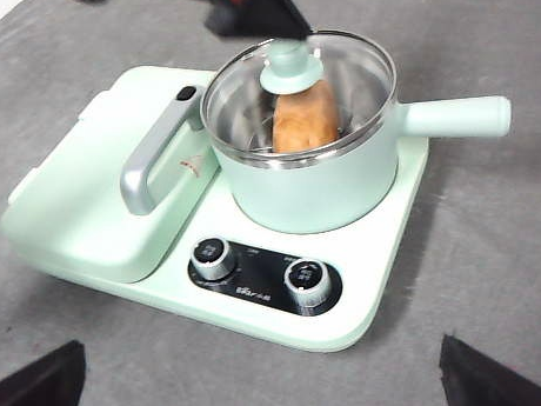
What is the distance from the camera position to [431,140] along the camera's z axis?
56.0 cm

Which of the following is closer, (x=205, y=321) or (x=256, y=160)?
(x=256, y=160)

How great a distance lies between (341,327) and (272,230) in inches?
4.36

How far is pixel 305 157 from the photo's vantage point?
38.0 centimetres

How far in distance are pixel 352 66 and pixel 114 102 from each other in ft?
0.87

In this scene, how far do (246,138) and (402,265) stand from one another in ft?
0.58

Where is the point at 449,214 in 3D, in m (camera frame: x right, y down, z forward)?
(0.165, 0.011, 0.492)

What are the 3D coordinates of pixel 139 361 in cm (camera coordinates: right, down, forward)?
(-11.5, 13.9, 45.7)

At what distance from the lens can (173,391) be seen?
432 millimetres

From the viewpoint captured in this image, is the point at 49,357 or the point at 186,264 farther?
the point at 186,264

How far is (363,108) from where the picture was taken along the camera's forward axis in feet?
1.46

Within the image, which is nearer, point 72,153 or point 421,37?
point 72,153

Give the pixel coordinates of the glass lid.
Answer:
(347,79)

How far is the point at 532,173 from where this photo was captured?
504mm

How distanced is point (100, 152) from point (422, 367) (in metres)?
0.35

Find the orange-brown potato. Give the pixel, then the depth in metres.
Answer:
(302,121), 0.413 metres

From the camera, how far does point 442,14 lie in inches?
27.58

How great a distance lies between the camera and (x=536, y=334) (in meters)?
0.40

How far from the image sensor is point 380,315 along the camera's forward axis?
439 millimetres
